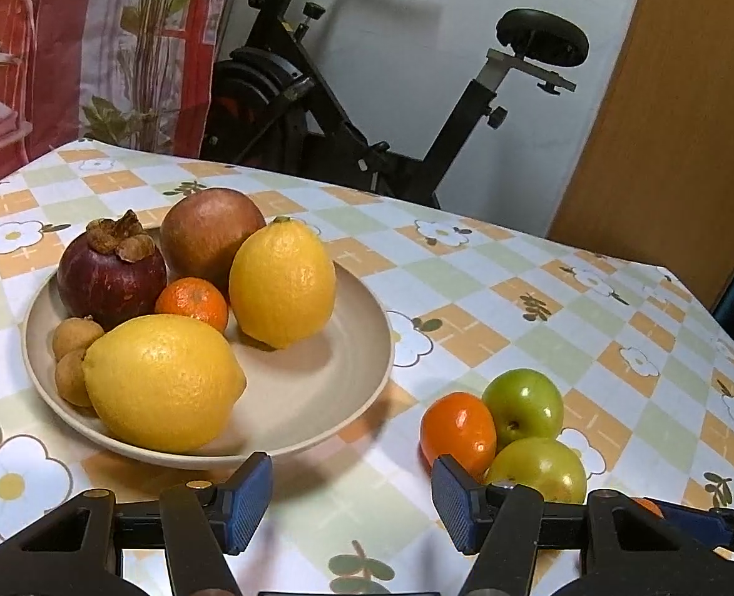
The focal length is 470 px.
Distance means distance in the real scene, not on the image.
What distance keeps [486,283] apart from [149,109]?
0.914 meters

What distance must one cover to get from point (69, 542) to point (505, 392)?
0.199 metres

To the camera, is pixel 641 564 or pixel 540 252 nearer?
pixel 641 564

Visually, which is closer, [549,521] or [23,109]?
[549,521]

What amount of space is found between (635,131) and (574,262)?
0.898 ft

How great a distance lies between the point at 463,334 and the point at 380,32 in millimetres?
1240

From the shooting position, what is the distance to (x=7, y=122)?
621 millimetres

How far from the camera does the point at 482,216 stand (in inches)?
53.50

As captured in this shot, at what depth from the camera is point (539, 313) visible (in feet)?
1.253

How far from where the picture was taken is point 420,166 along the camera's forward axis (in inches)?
42.72

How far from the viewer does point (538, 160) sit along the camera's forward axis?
123.5cm

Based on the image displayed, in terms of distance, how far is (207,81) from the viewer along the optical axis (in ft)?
3.469

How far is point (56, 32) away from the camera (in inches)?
24.59

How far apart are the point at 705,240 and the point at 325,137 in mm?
903

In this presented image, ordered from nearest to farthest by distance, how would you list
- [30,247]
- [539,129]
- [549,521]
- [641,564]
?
[641,564] → [549,521] → [30,247] → [539,129]

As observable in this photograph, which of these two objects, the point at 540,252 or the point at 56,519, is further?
the point at 540,252

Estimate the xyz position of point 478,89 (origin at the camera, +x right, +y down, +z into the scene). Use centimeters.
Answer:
(24.5, -46.7, 94.9)

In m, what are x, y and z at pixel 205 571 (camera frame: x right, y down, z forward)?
(-0.026, 0.043, 0.063)

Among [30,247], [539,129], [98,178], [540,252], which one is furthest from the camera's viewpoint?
[539,129]

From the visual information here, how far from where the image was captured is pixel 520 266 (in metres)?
0.459

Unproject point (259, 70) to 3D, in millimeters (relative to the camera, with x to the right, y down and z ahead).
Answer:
(-273, -602, 1106)

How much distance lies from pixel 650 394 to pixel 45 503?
1.320 feet

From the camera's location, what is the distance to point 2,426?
164 millimetres
